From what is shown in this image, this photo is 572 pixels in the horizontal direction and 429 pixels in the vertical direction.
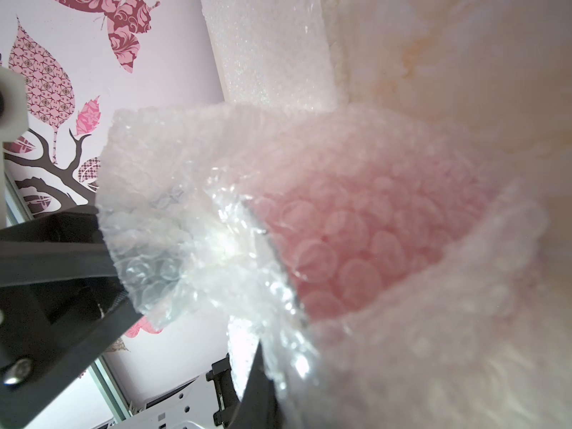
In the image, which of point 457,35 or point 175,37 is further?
point 175,37

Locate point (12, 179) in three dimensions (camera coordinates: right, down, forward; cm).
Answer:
(-52.3, -6.2, 43.9)

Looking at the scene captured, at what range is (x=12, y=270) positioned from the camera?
8.5 centimetres

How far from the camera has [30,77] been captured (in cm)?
42.3

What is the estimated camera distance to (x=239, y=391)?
20.8 cm

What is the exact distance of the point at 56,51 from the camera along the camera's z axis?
42.9 cm

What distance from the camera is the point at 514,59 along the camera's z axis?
0.07m

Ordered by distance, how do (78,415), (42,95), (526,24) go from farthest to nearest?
1. (78,415)
2. (42,95)
3. (526,24)

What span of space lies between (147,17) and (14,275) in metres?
0.58

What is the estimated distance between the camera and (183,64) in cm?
50.8

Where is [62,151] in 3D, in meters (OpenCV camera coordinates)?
(-0.450, -0.117, 0.463)

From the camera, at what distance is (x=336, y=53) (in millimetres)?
142

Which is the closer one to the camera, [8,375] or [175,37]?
[8,375]

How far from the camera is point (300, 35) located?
0.555ft

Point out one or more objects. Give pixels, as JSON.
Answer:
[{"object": "red mug", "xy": [351, 241]}]

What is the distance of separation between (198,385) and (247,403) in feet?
1.10

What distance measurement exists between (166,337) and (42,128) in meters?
0.51
